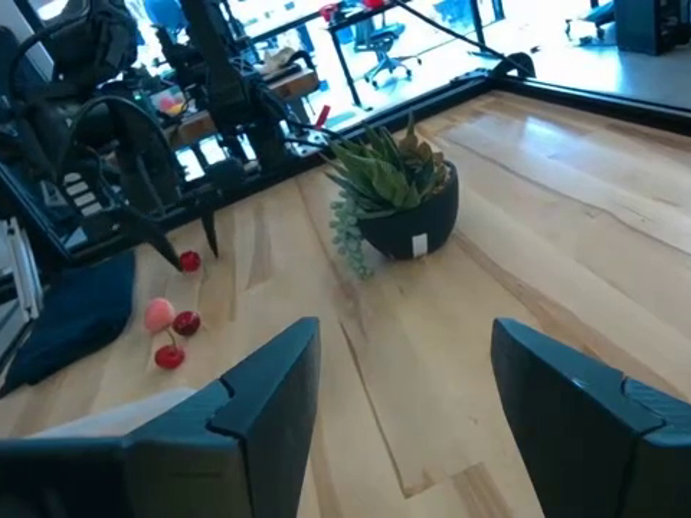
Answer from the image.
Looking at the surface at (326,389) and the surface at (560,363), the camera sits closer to the surface at (560,363).
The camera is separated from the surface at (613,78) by 3116 mm.
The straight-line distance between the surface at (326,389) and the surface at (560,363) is 256 mm.
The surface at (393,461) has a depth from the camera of 253 mm.
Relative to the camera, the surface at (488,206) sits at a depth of 441 mm.
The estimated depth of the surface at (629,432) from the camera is 58 mm.
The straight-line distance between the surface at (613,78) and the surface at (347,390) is 3628 mm.
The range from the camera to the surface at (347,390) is 310 mm.
